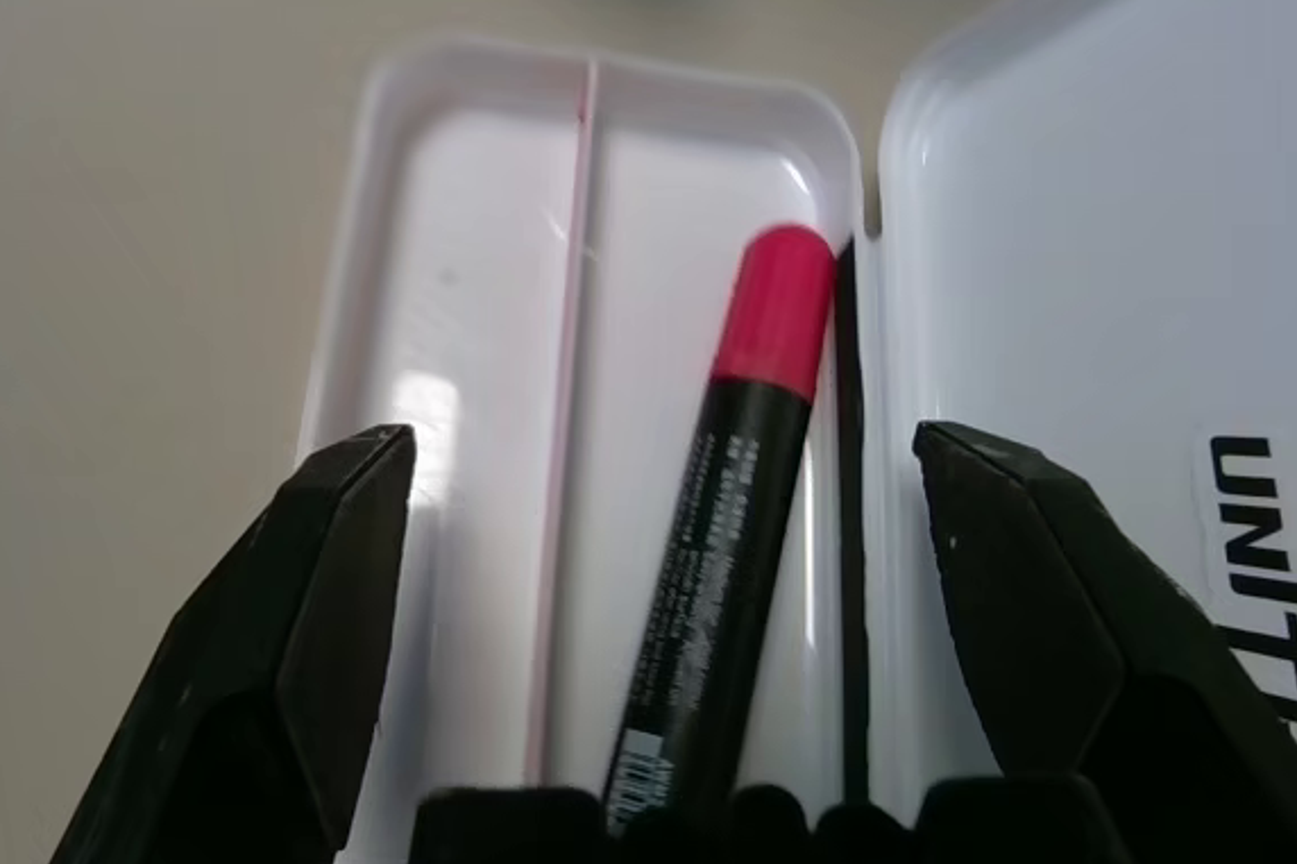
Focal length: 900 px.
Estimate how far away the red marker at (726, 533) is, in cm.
13.8
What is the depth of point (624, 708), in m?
0.13
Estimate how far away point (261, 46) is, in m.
0.17
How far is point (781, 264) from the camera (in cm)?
15.4
